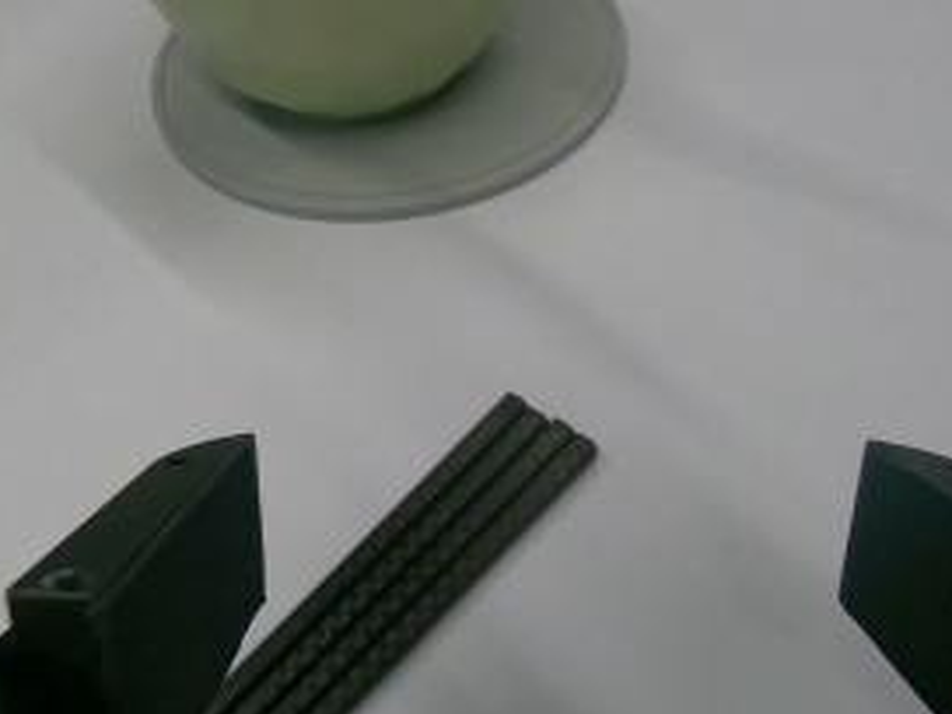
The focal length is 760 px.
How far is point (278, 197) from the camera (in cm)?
22.3
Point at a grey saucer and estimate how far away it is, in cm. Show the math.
Pixel: (411, 166)
Endpoints: (165, 139), (618, 93)
Size in pixels = sqrt((618 - 165)^2 + (139 - 93)^2) = 455 px
Real size: about 14.4 cm
Distance from the camera = focal length * real size / size in pixels = 760 * 14.4 / 455 = 24.1 cm
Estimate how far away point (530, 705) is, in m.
0.150
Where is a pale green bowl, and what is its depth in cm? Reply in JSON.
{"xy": [341, 61], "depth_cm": 19.7}
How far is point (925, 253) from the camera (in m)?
0.205
